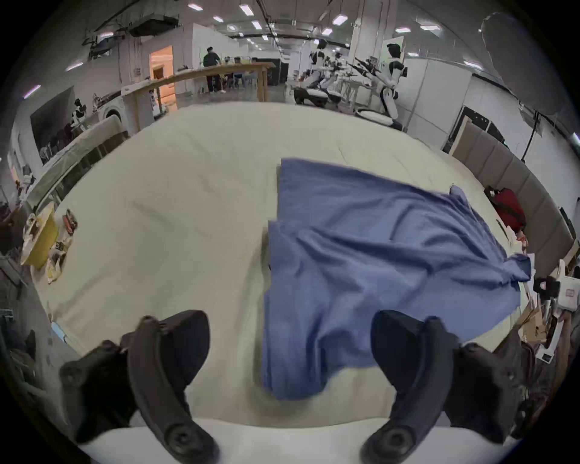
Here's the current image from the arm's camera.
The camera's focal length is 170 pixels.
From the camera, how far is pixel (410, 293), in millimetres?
Estimated at 150 mm.
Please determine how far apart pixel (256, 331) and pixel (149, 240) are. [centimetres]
Close to 18.6 cm.
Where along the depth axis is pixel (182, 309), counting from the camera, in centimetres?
Estimated at 14.1 cm.
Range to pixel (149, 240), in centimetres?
Depth: 18.5 cm.
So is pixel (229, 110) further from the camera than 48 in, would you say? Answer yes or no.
no
